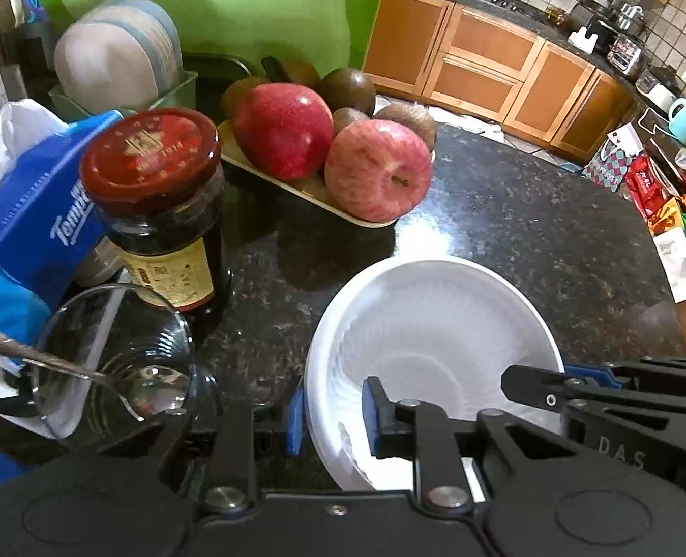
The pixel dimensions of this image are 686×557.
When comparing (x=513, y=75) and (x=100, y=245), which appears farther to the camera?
(x=513, y=75)

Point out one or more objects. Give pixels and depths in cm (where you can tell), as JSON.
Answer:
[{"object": "red lid", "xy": [151, 159], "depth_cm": 14.2}, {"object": "blue tissue pack", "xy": [30, 230], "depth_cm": 14.7}, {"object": "metal spoon", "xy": [55, 360], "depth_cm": 13.2}, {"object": "clear glass", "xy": [115, 357]}]

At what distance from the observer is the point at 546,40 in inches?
67.46

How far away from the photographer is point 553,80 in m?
1.923

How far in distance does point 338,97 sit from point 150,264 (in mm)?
254

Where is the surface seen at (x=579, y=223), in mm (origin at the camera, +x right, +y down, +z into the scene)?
(284, -70, 390)

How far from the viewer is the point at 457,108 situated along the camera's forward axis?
2298 mm

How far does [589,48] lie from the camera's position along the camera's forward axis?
1700 millimetres

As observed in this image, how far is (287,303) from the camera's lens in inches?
10.34

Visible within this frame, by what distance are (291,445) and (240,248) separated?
20.8cm

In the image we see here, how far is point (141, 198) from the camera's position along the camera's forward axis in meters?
0.133

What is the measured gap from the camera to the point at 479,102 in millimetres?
2220

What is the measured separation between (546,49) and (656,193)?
108.1 cm

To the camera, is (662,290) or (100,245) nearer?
(100,245)

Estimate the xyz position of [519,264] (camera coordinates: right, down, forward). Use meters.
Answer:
(0.165, -0.015, 0.329)

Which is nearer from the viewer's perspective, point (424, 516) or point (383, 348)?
point (424, 516)

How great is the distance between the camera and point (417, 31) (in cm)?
188.0

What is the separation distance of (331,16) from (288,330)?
0.318 metres
